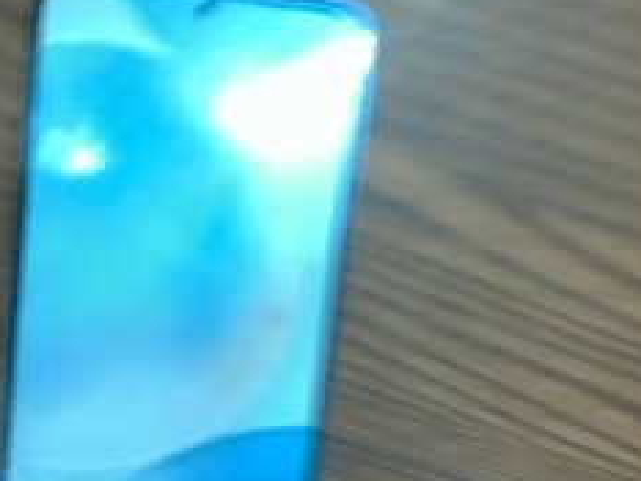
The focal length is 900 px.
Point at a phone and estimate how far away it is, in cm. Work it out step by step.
Location: (199, 78)
Endpoints: (13, 300), (331, 328)
Apparent size = √((331 - 13)² + (328 - 300)²) = 319 px
Actual size ≈ 7.4 cm
Depth = focal length · actual size / apparent size = 900 · 7.4 / 319 = 20.9 cm
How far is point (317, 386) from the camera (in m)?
0.22
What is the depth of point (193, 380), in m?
0.21
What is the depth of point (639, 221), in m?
0.23
